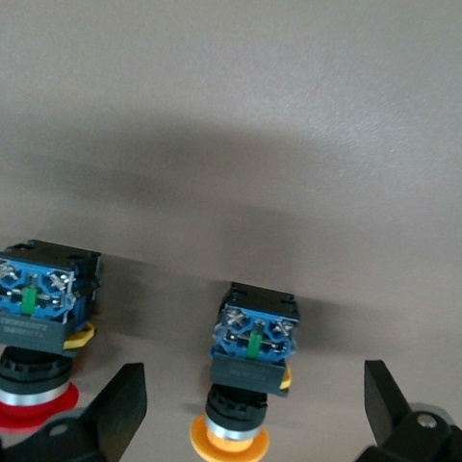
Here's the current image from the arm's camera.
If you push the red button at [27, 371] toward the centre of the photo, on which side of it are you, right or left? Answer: left
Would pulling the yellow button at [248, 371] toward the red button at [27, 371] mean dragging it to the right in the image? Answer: no
